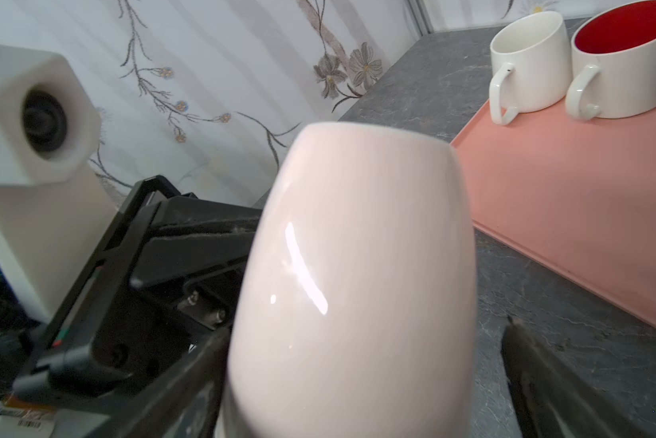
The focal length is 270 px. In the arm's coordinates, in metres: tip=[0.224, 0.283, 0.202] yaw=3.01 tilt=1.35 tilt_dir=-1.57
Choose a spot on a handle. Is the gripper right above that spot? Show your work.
Handle: at (592, 70)
Going straight down, the gripper lands at: (496, 434)
Gap right in the image ≈ 0.198 m
Gap up in the image ≈ 0.236 m
Image right, in the arm's axes = (cos(yaw), sin(yaw)) = (cos(3.01), sin(3.01)) = (-0.991, 0.131)
Image up, in the arm's axes = (-sin(yaw), cos(yaw)) = (-0.131, -0.991)
Move = gap right × image right + gap up × image up = 0.198 × (-0.991, 0.131) + 0.236 × (-0.131, -0.991) = (-0.227, -0.208) m
New position = tip + move = (0.224, 0.283) + (-0.227, -0.208) = (-0.003, 0.075) m
Distance to move = √((-0.227)² + (-0.208)²) = 0.308 m
Lined up (within 0.02 m)? 0.308 ≥ 0.02, so no
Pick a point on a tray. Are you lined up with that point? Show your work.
Tray: at (610, 197)
Going straight down, the gripper lands at: (496, 434)
Gap right in the image ≈ 0.162 m
Gap up in the image ≈ 0.149 m
Image right, in the arm's axes = (cos(yaw), sin(yaw)) = (cos(3.01), sin(3.01)) = (-0.991, 0.131)
Image up, in the arm's axes = (-sin(yaw), cos(yaw)) = (-0.131, -0.991)
Move = gap right × image right + gap up × image up = 0.162 × (-0.991, 0.131) + 0.149 × (-0.131, -0.991) = (-0.180, -0.126) m
New position = tip + move = (0.224, 0.283) + (-0.180, -0.126) = (0.044, 0.157) m
Distance to move = √((-0.180)² + (-0.126)²) = 0.220 m
Lined up (within 0.02 m)? 0.220 ≥ 0.02, so no
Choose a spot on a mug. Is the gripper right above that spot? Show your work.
Mug: at (544, 60)
Going straight down, the gripper lands at: (496, 434)
Gap right in the image ≈ 0.179 m
Gap up in the image ≈ 0.291 m
Image right, in the arm's axes = (cos(yaw), sin(yaw)) = (cos(3.01), sin(3.01)) = (-0.991, 0.131)
Image up, in the arm's axes = (-sin(yaw), cos(yaw)) = (-0.131, -0.991)
Move = gap right × image right + gap up × image up = 0.179 × (-0.991, 0.131) + 0.291 × (-0.131, -0.991) = (-0.216, -0.265) m
New position = tip + move = (0.224, 0.283) + (-0.216, -0.265) = (0.008, 0.018) m
Distance to move = √((-0.216)² + (-0.265)²) = 0.342 m
Lined up (within 0.02 m)? 0.342 ≥ 0.02, so no
